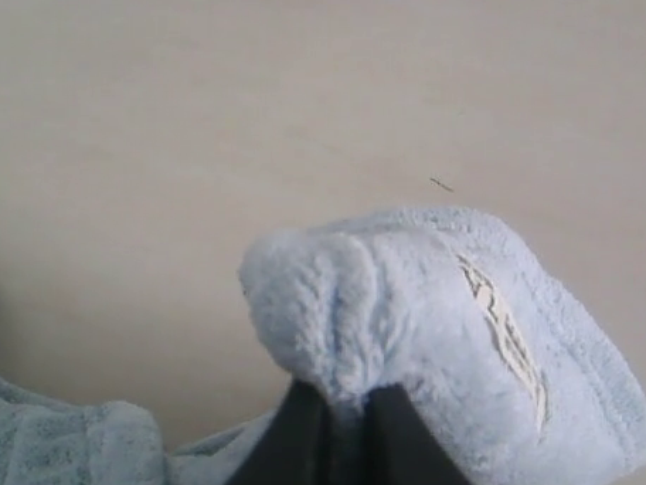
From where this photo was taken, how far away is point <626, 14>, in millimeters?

519 millimeters

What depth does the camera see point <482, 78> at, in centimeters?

50.4 centimeters

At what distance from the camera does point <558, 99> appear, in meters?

0.485 meters

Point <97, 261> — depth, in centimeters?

46.4 centimeters

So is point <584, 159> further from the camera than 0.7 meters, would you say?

no

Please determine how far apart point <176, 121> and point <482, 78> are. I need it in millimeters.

226 millimeters

